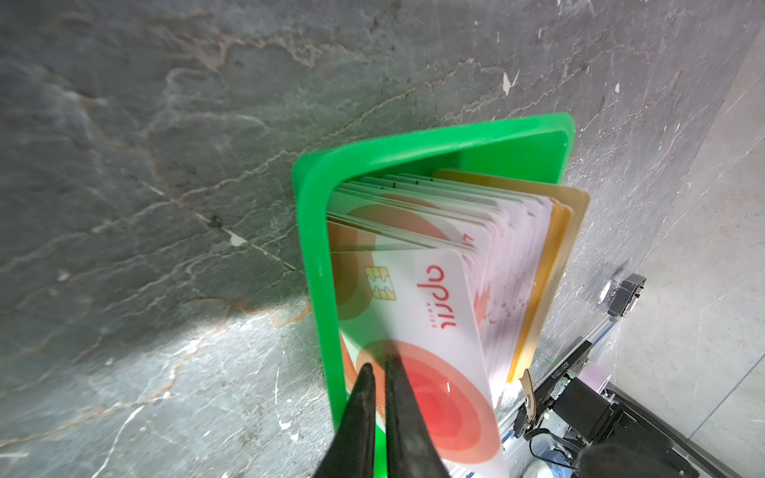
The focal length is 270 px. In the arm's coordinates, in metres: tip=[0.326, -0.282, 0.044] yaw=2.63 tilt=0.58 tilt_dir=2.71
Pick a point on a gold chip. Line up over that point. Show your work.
Gold chip: pixel (379, 285)
Where the gripper would land: (375, 375)
Offset right in the image ≈ 0.001 m
Offset up in the image ≈ 0.036 m
Image right, in the arm's axes = (cos(yaw), sin(yaw)) = (cos(2.63), sin(2.63)) = (-0.872, 0.490)
Image up, in the arm's axes = (-sin(yaw), cos(yaw)) = (-0.490, -0.872)
Move = offset right · image right + offset up · image up = 0.001 · (-0.872, 0.490) + 0.036 · (-0.490, -0.872) = (-0.019, -0.031) m
Target = tip + move = (0.326, -0.282) + (-0.019, -0.031) = (0.307, -0.313) m
Length of the move = √((-0.019)² + (-0.031)²) = 0.036 m
Lined up before the move (within 0.02 m)? 0.036 ≥ 0.02, so no
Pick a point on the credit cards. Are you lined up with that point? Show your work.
Credit cards: pixel (509, 256)
Where the gripper would land: (375, 375)
Offset right in the image ≈ 0.036 m
Offset up in the image ≈ 0.044 m
Image right, in the arm's axes = (cos(yaw), sin(yaw)) = (cos(2.63), sin(2.63)) = (-0.872, 0.490)
Image up, in the arm's axes = (-sin(yaw), cos(yaw)) = (-0.490, -0.872)
Move = offset right · image right + offset up · image up = 0.036 · (-0.872, 0.490) + 0.044 · (-0.490, -0.872) = (-0.053, -0.021) m
Target = tip + move = (0.326, -0.282) + (-0.053, -0.021) = (0.273, -0.303) m
Length of the move = √((-0.053)² + (-0.021)²) = 0.057 m
Lined up (within 0.02 m)? 0.057 ≥ 0.02, so no
